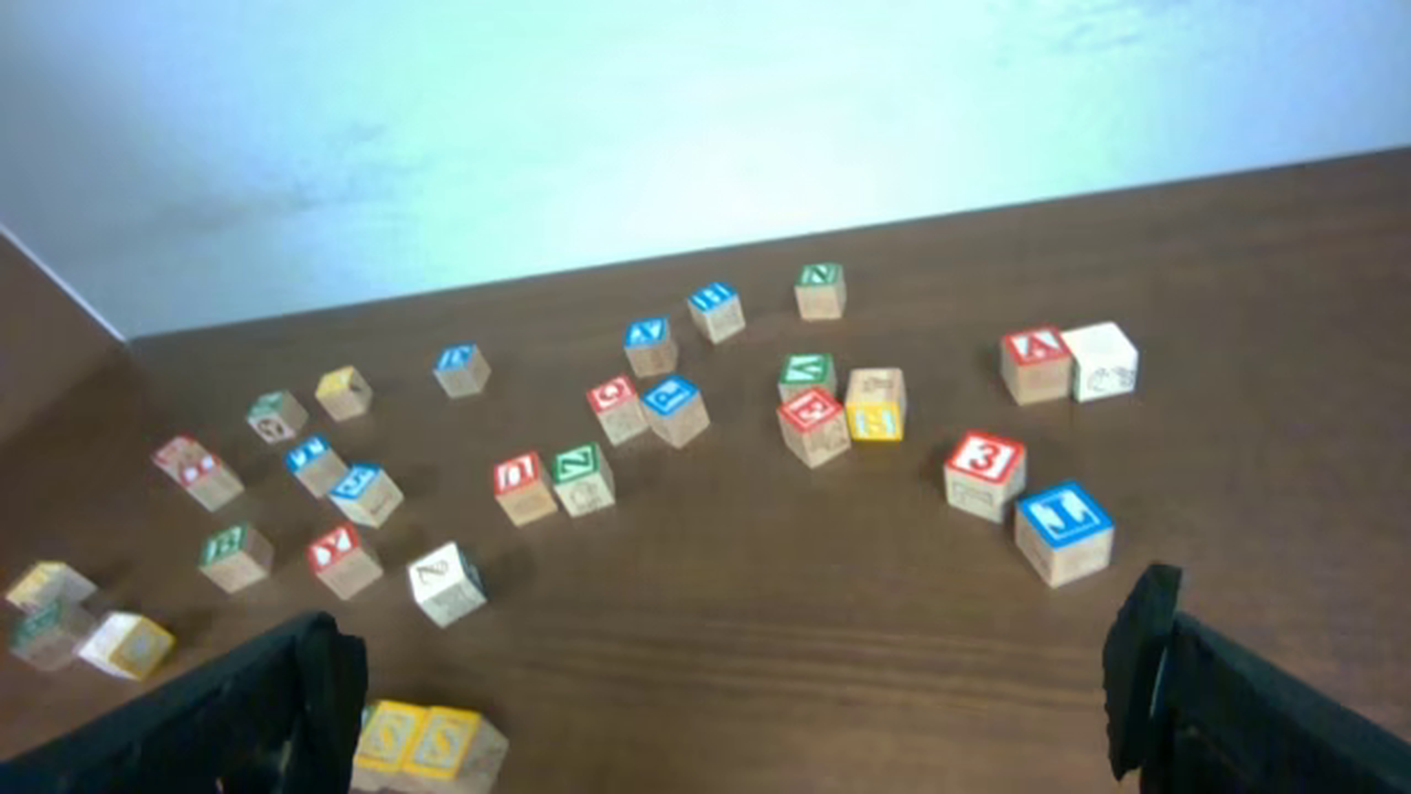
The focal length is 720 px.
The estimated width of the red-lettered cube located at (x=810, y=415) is 4.0 cm.
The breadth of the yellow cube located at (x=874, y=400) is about 3.4 cm.
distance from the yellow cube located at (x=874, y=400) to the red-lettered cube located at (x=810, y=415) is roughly 3.8 cm
